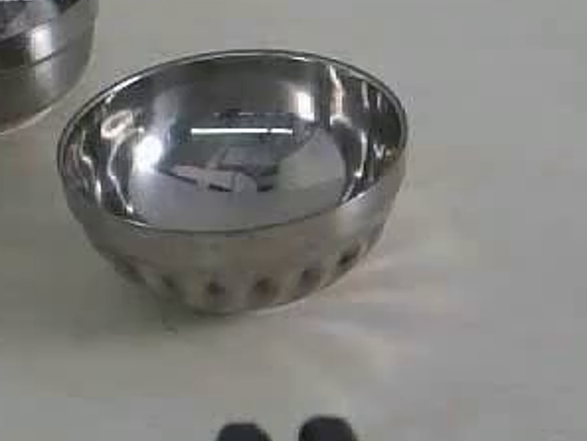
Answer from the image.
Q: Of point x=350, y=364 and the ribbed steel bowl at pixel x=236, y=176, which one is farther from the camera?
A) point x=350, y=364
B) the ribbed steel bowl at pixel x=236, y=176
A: B) the ribbed steel bowl at pixel x=236, y=176
